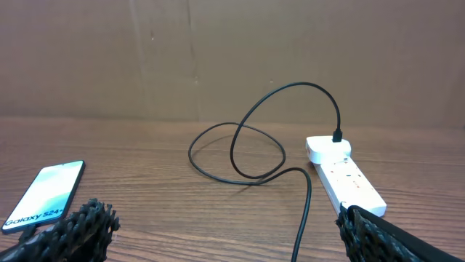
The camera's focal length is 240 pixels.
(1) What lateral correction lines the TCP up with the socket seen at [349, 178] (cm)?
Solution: Right: 18.4 centimeters
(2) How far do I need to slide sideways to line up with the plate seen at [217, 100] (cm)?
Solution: I can't see the plate here.
